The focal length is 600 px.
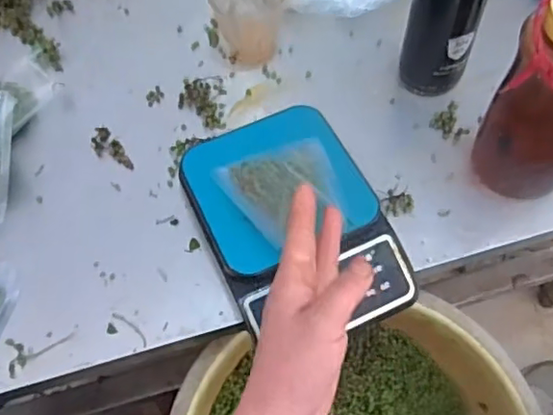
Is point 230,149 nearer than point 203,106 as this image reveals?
Yes

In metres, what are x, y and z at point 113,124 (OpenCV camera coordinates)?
(-0.177, -0.090, 0.644)

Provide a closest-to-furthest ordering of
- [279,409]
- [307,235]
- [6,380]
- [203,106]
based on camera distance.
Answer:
1. [279,409]
2. [307,235]
3. [6,380]
4. [203,106]

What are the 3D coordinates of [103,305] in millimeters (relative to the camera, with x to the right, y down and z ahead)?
(-157, 89, 540)

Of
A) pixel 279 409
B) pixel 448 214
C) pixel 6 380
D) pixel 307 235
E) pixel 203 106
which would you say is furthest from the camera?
pixel 203 106

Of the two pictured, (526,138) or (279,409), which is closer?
(279,409)

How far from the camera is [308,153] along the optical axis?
533 mm

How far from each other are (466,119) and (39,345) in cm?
46.4

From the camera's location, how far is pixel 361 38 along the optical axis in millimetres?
684

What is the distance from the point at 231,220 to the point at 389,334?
0.902 feet

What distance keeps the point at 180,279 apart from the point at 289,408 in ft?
0.782

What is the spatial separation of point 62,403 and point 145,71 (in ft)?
1.388

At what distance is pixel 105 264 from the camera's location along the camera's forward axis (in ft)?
1.847

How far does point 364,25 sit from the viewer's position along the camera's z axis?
0.694m

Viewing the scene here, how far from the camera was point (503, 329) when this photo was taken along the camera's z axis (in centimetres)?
97.6

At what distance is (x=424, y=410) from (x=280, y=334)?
0.392 metres

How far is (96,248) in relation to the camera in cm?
57.2

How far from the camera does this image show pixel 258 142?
1.791 ft

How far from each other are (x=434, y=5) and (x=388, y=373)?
39.1cm

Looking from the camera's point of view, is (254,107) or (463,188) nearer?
(463,188)

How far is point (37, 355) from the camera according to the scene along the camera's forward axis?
523 mm

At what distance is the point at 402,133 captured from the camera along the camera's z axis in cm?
63.3

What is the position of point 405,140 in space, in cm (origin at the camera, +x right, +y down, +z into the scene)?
(13.4, -7.0, 62.7)
